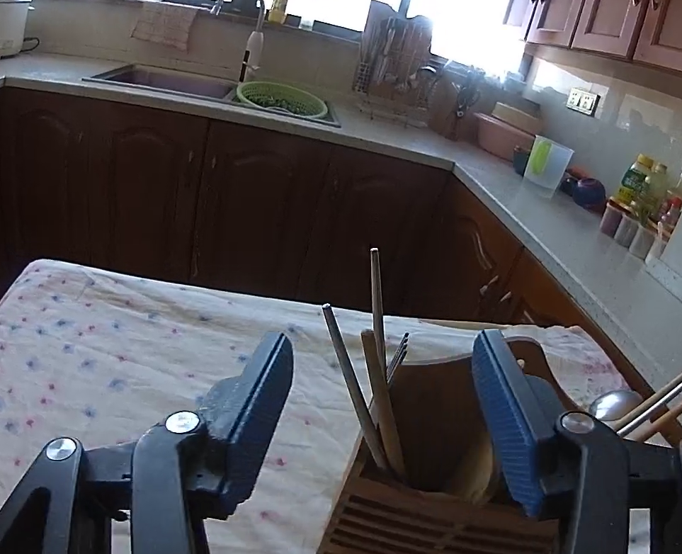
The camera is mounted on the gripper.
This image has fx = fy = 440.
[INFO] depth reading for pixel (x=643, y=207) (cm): 99
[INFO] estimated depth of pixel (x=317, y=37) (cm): 148
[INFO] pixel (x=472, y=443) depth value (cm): 25
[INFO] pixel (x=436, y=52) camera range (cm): 170
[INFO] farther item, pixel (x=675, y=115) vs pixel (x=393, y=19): pixel (x=393, y=19)
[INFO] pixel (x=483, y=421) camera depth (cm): 25
